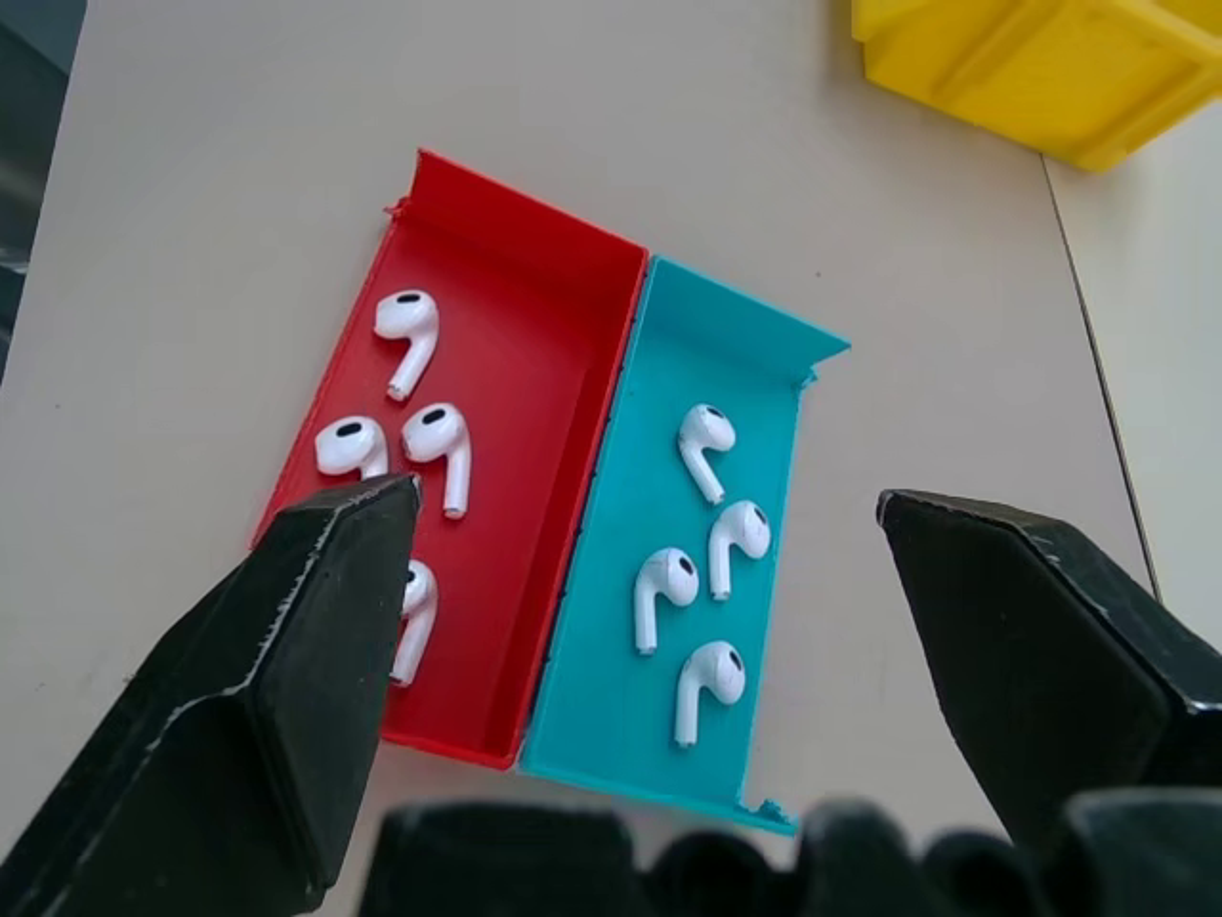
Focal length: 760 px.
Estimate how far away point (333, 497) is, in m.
0.085
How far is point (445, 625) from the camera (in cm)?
19.3
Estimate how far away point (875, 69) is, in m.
0.318
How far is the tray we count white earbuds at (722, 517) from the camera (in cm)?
22.3
